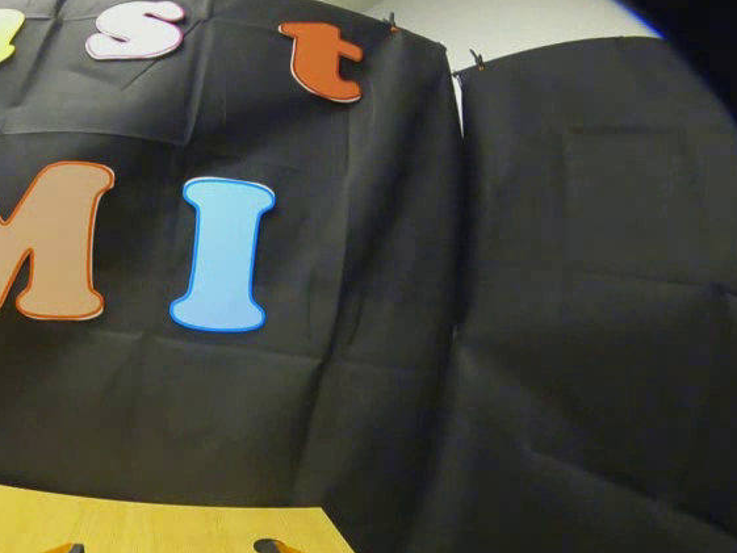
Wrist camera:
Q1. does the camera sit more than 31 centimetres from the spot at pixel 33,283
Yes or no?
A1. Yes.

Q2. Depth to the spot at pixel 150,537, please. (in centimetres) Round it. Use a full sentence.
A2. Along the camera's viewing axis, the spot at pixel 150,537 is 41 centimetres out.

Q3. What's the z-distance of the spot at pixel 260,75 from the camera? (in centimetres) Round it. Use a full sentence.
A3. The camera's distance to the spot at pixel 260,75 comes out to 75 centimetres.

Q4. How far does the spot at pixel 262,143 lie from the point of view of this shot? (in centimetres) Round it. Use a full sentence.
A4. In camera coordinates, the spot at pixel 262,143 has a depth of 72 centimetres.

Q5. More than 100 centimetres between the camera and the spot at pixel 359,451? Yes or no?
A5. No.

